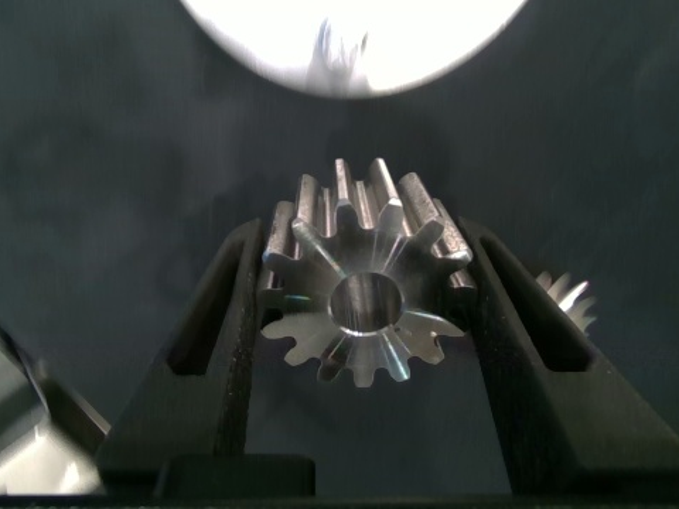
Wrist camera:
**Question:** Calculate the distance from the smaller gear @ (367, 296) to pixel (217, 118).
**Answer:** Roughly 0.101 meters in a straight line.

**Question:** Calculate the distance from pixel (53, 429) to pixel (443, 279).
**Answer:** Roughly 0.294 meters in a straight line.

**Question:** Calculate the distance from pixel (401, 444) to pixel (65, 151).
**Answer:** Roughly 0.203 meters in a straight line.

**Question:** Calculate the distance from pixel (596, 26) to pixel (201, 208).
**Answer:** Roughly 0.157 meters in a straight line.

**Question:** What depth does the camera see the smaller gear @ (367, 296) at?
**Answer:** Roughly 0.106 meters from the viewpoint.

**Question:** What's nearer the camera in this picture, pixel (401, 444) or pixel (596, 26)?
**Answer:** That would be pixel (596, 26).

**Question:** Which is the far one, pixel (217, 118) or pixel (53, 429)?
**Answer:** I'd go with pixel (53, 429).

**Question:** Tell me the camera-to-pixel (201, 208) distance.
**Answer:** 0.182 meters from the camera.

